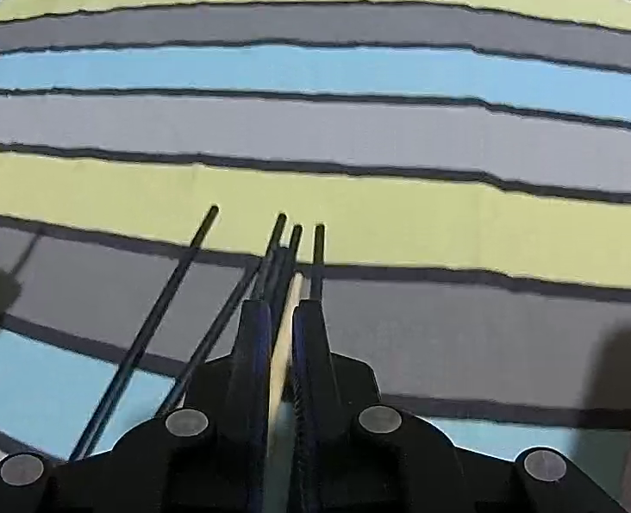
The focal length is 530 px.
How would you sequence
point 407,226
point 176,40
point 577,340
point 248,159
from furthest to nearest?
point 176,40, point 248,159, point 407,226, point 577,340

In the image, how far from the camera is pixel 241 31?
1.037 feet

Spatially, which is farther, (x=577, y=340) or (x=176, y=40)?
(x=176, y=40)

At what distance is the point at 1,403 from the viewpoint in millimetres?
187

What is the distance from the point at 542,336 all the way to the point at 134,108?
24.1cm

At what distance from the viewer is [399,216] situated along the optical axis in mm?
222

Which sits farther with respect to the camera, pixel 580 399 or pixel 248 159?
pixel 248 159

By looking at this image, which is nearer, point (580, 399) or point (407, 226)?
point (580, 399)

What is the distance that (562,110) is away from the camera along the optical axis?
250 mm

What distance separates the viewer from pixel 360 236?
219 millimetres

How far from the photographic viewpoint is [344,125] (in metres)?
0.257

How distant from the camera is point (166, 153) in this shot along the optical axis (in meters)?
0.259

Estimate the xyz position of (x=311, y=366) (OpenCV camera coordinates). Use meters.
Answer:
(-0.001, 0.020, 0.096)

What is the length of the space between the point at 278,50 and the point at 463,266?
0.177 meters

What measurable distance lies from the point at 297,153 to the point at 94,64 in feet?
0.561

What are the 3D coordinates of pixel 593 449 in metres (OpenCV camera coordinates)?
(0.098, 0.070, 0.160)

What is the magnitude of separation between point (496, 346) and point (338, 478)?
12.8 centimetres

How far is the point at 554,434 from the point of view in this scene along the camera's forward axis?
165 mm

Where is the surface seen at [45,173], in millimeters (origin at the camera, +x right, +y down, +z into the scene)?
(-146, -42, 259)

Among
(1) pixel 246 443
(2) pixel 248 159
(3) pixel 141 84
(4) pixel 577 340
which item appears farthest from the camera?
(3) pixel 141 84

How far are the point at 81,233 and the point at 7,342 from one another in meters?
0.064

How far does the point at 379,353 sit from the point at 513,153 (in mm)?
118

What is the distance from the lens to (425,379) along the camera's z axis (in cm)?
18.2
